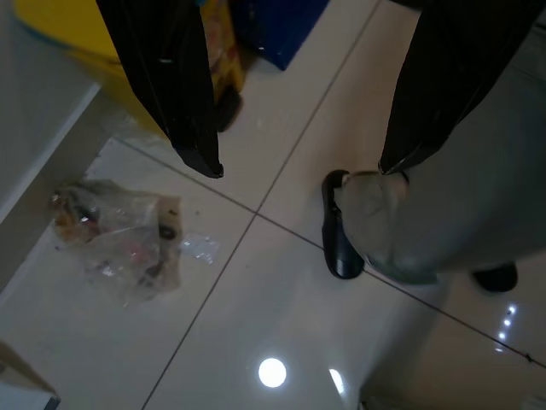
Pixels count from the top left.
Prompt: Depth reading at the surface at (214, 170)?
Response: 10.6 cm

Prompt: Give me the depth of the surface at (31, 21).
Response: 40.0 cm

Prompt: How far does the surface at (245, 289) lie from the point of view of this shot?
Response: 60.3 cm

